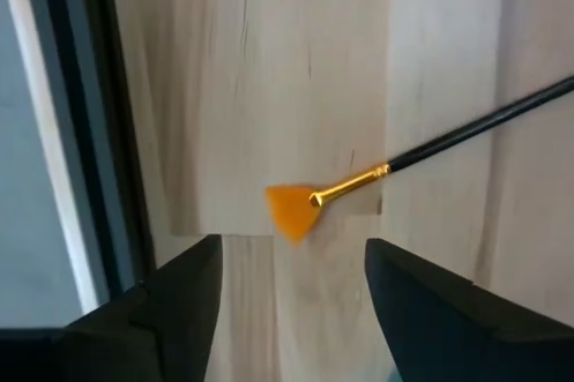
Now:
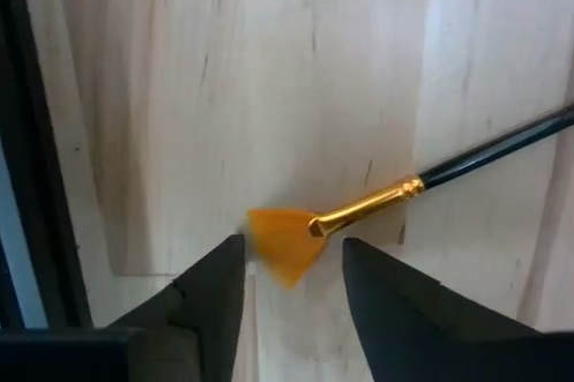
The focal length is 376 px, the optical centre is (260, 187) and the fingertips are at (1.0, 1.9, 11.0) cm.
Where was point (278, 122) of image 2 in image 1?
[286, 125]
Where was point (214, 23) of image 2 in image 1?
[241, 62]
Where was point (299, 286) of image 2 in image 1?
[304, 244]
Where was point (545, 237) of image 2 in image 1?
[492, 209]
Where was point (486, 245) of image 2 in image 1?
[445, 216]
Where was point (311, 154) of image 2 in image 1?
[309, 146]
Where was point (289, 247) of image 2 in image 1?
[294, 214]
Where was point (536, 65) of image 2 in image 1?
[471, 79]
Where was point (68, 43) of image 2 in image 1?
[147, 75]
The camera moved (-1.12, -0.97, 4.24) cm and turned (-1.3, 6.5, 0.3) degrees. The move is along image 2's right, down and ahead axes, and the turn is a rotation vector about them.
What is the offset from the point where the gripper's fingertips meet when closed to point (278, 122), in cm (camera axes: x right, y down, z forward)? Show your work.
In image 1: (286, 125)
Lens distortion: small
With the camera's turn undone = (286, 125) rotated by (1.3, -6.5, -0.3) degrees = (243, 116)
Parallax in x = 243 - 278 = -35 px
Pixels from centre = 243 - 260 = -17 px
Depth = (focal length * move right - pixels from centre * move ahead) / parallax = (376 * (-1.12) - (-17) * 4.24) / (-35) = (-421.12 - (-72.08)) / (-35) = -349.04 / (-35) = 10.0 cm
Right of the camera = (x - centre x) * depth / focal length = (278 - 260) * 10.0 / 376 = 0.5 cm
Down from the camera = (y - centre y) * depth / focal length = (122 - 187) * 10.0 / 376 = -1.7 cm
From the fingertips = (right, down, depth) - fingertips = (0.5, -1.7, 10.0) - (1.0, 1.9, 11.0) = (-0.5, -3.6, -1.0) cm
Between the fingers? no
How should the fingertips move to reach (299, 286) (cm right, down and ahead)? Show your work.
In image 1: (304, 244)
Lens distortion: small
With the camera's turn undone = (304, 244) rotated by (1.3, -6.5, -0.3) degrees = (261, 235)
Parallax in y = 235 - 286 = -51 px
Pixels from centre = 235 - 187 = 48 px
Depth = (focal length * move down - pixels from centre * move ahead) / parallax = (376 * (-0.97) - 48 * 4.24) / (-51) = (-364.72 - 203.52) / (-51) = -568.24 / (-51) = 11.1 cm
Right of the camera = (x - centre x) * depth / focal length = (299 - 260) * 11.1 / 376 = 1.2 cm
Down from the camera = (y - centre y) * depth / focal length = (286 - 187) * 11.1 / 376 = 2.9 cm
From the fingertips = (right, down, depth) - fingertips = (1.2, 2.9, 11.1) - (1.0, 1.9, 11.0) = (0.2, 1.0, 0.1) cm
Between the fingers? maybe
